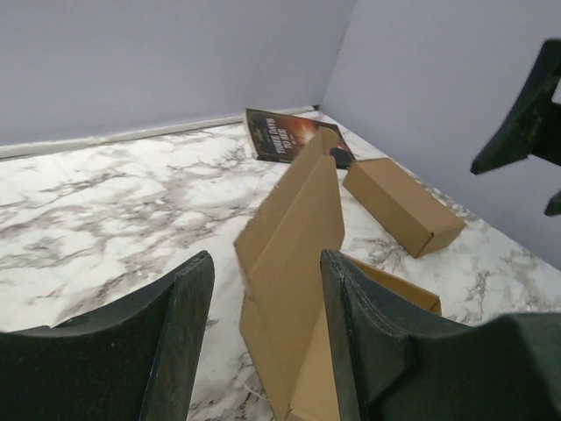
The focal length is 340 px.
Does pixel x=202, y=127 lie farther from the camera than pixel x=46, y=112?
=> Yes
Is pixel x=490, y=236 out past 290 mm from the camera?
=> Yes
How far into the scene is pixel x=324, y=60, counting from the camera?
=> 804 mm
